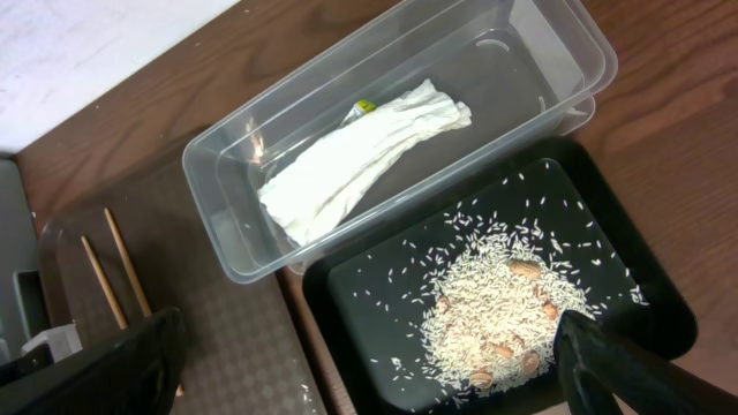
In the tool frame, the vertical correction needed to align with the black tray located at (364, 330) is 19 centimeters down.
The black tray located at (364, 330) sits 28 centimeters from the gripper's fingertips.
